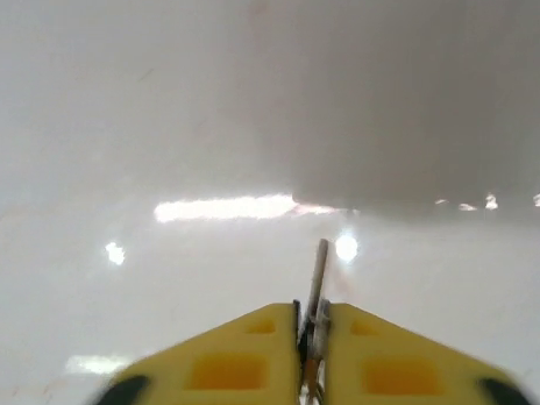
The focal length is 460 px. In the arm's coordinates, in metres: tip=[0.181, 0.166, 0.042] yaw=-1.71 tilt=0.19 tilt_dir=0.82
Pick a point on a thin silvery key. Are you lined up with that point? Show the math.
Thin silvery key: at (319, 274)
Going straight down, the gripper lands at: (332, 246)
Error right in the image ≈ -0.003 m
Error up in the image ≈ -0.008 m
Image right, in the arm's axes = (cos(yaw), sin(yaw)) = (cos(-1.71), sin(-1.71)) = (-0.139, -0.990)
Image up, in the arm's axes = (-sin(yaw), cos(yaw)) = (0.990, -0.139)
Move = error right × image right + error up × image up = -0.003 × (-0.139, -0.990) + (-0.008) × (0.990, -0.139) = (-0.008, 0.004) m
Target = tip + move = (0.181, 0.166) + (-0.008, 0.004) = (0.173, 0.170) m
Length of the move = √((-0.008)² + 0.004²) = 0.009 m
Lined up (within 0.02 m)? 0.009 < 0.02, so yes
